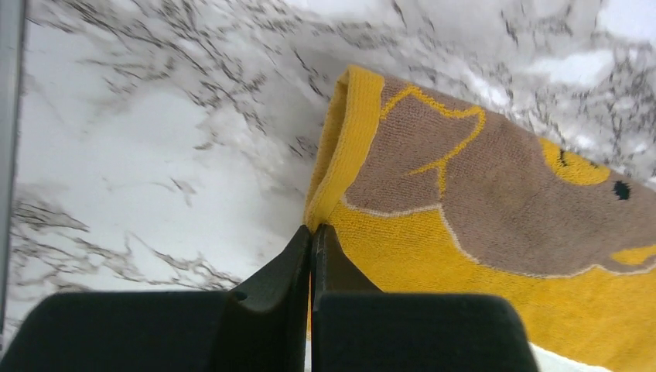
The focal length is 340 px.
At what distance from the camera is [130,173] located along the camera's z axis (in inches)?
7.12

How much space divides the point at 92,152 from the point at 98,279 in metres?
0.086

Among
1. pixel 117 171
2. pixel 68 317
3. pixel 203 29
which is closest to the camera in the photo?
pixel 68 317

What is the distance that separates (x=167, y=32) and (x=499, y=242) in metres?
0.204

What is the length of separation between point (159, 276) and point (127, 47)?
13.2 centimetres

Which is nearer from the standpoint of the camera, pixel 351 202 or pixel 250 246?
pixel 351 202

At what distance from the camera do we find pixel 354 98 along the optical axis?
0.139 meters

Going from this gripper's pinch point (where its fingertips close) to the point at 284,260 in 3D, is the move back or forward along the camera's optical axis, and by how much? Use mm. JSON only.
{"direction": "back", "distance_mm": 49}

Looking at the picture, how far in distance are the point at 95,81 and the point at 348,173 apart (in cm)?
13.2

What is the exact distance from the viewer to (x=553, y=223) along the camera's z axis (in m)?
0.187

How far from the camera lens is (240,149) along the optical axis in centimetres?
17.6

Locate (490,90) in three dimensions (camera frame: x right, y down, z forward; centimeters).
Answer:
(7.9, -4.9, 16.5)

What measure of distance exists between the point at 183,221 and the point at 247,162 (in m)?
0.054

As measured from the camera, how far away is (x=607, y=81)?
16.4cm

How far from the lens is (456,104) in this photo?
0.536 ft

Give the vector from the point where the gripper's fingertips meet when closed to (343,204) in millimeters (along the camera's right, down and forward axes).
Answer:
(13, -11, 22)

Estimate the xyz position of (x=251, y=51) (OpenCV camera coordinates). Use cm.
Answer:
(-3.8, -6.5, 15.7)

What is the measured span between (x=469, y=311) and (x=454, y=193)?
0.155 m

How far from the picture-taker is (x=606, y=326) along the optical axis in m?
0.221

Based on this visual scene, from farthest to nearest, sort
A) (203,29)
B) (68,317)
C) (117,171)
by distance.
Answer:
(117,171) → (203,29) → (68,317)

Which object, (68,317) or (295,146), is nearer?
(68,317)

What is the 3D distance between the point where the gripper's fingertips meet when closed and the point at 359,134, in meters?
0.047

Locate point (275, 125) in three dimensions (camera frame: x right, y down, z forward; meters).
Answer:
(-0.029, -0.033, 0.171)

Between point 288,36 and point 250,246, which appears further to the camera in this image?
point 250,246

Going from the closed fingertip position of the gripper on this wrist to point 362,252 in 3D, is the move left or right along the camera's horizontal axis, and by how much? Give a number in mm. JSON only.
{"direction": "right", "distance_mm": 25}

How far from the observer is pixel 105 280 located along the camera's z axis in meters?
0.210

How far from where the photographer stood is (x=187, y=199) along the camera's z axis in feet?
0.615
